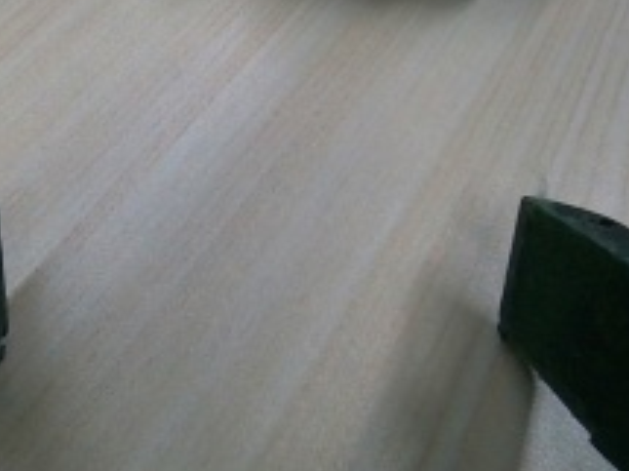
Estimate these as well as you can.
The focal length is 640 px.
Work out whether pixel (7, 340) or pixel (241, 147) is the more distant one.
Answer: Pixel (241, 147)
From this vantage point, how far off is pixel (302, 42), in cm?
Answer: Roughly 13.0 centimetres
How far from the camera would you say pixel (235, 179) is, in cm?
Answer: Roughly 11.5 centimetres
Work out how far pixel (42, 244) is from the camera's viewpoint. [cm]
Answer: Roughly 10.4 centimetres
